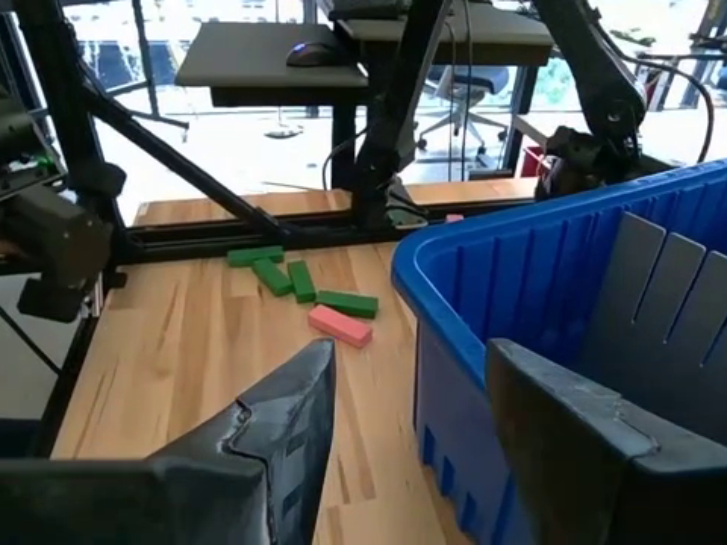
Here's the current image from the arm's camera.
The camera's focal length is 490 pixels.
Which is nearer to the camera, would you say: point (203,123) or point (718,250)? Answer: Point (718,250)
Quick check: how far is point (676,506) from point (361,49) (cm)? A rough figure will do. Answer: 98 cm
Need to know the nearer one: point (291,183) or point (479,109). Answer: Point (291,183)
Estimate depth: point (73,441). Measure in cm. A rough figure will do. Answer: 44 cm
